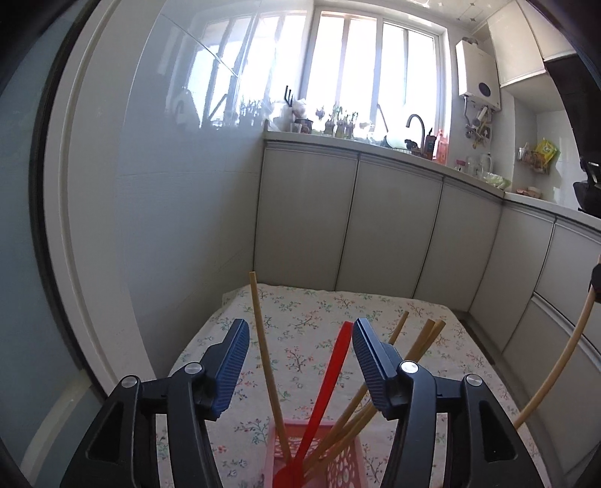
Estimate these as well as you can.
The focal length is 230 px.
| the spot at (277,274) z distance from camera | 43.7 in |
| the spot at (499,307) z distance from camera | 32.0 in |
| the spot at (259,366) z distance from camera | 13.6 in |
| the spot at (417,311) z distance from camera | 21.8 in |
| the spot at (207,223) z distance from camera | 23.0 in |
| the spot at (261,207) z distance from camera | 39.5 in |
